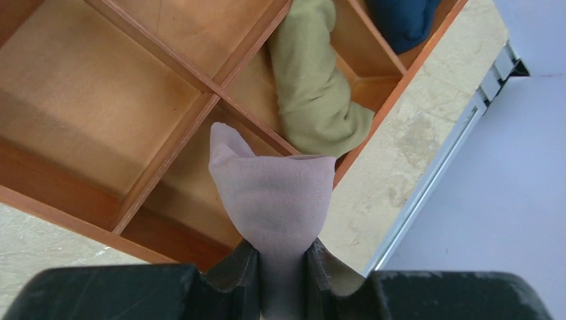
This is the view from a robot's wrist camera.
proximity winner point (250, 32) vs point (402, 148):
Point (250, 32)
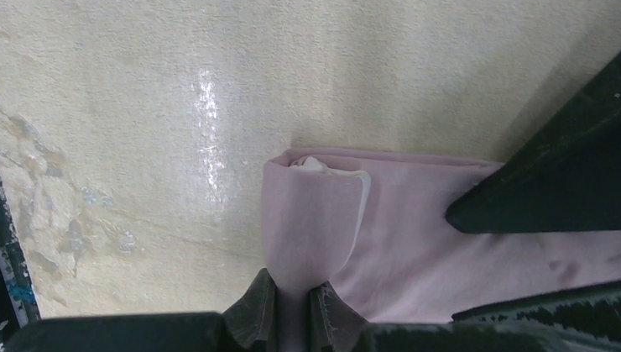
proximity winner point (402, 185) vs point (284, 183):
Point (284, 183)
